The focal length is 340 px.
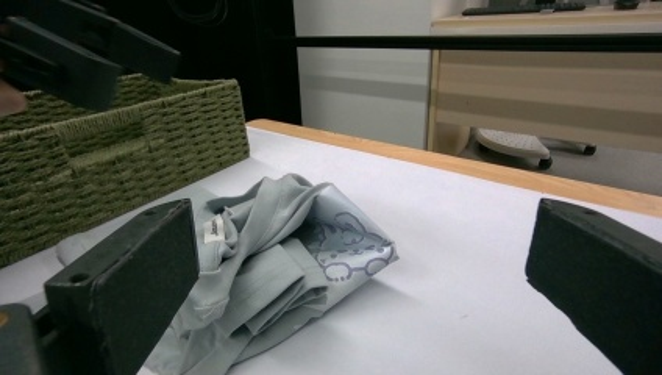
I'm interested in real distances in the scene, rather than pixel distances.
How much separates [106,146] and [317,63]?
1.265 m

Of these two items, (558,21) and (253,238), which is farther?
(558,21)

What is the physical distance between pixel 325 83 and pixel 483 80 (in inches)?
29.23

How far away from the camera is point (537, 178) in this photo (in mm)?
462

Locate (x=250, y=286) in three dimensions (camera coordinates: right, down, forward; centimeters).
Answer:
(-4.9, 6.1, 21.1)

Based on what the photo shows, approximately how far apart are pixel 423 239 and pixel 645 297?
0.263 metres

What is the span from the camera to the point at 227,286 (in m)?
0.189

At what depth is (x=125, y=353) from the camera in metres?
0.064

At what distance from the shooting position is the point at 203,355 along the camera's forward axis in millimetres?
210

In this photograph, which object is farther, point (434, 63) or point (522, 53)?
point (434, 63)

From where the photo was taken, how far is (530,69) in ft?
3.980

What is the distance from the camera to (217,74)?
1.600m

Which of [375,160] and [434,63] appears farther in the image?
[434,63]

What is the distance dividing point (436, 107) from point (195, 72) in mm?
1085

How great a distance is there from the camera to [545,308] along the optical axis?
0.243 metres

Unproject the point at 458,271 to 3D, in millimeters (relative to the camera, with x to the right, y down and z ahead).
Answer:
(107, 69, 282)

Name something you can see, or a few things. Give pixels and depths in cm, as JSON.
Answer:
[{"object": "garment", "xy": [266, 266], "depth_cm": 21.9}]

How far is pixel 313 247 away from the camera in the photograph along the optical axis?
263 mm
